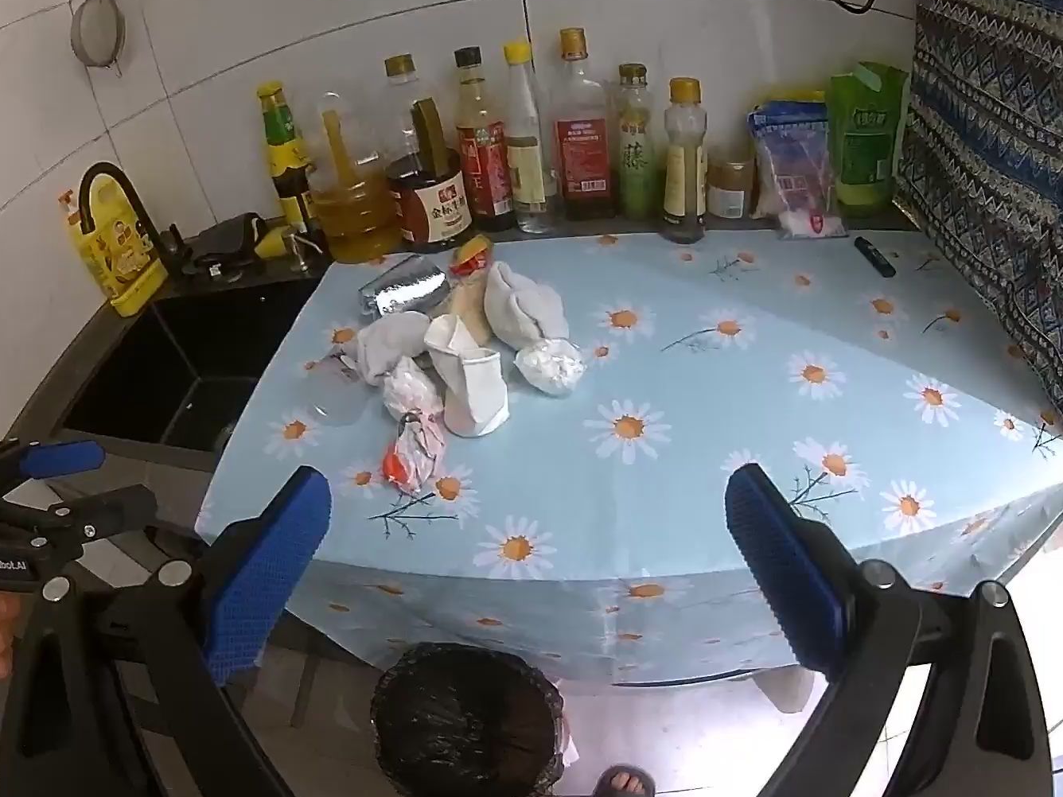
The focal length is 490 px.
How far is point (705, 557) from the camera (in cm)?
28.8
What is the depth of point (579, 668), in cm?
50.6
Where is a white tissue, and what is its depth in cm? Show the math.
Pixel: (553, 364)
Edges: (525, 347), (578, 381)
Size in the image = √((578 − 525)² + (381 − 347)²) = 63 px
True size ≈ 5.2 cm
Depth = focal length × true size ÷ size in the image = 490 × 5.2 ÷ 63 = 40.4 cm
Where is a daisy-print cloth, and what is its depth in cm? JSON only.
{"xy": [566, 540], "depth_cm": 31.7}
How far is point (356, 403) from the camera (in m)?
0.444
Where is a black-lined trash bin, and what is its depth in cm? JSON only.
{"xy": [469, 727], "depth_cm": 55.7}
